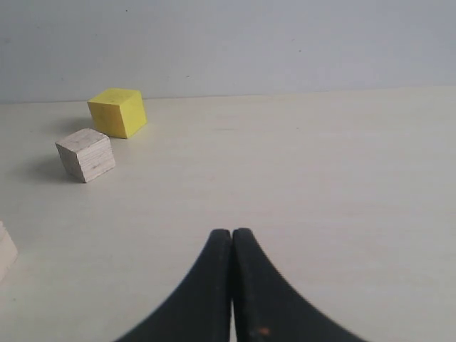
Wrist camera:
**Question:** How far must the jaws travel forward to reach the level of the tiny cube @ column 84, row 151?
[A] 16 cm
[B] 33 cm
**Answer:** B

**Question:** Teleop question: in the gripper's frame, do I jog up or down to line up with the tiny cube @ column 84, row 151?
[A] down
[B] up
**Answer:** A

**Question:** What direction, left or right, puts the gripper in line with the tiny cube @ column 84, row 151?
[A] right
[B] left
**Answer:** B

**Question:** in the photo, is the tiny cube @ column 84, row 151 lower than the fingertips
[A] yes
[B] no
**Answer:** B

